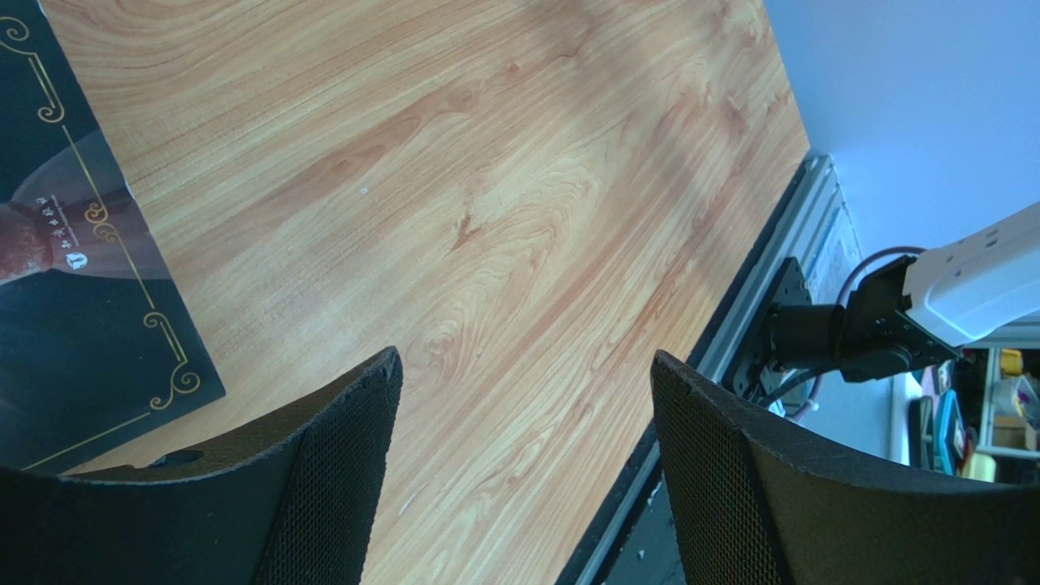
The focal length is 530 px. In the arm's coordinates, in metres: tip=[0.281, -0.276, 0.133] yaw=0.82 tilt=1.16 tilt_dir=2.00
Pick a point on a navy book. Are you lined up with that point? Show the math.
Navy book: pixel (106, 364)
Where the gripper would land if lowered straight down: (350, 365)
Error right in the image: about -0.091 m
Error up in the image: about -0.001 m
Image right, in the arm's axes = (cos(yaw), sin(yaw)) = (cos(0.82), sin(0.82)) = (0.682, 0.731)
Image up, in the arm's axes = (-sin(yaw), cos(yaw)) = (-0.731, 0.682)
Move = error right * image right + error up * image up = -0.091 * (0.682, 0.731) + (-0.001) * (-0.731, 0.682) = (-0.061, -0.067) m
Target = tip + move = (0.281, -0.276) + (-0.061, -0.067) = (0.220, -0.343) m
Length of the move = sqrt((-0.061)^2 + (-0.067)^2) = 0.091 m
Lined up (within 0.02 m)? 0.091 >= 0.02, so no
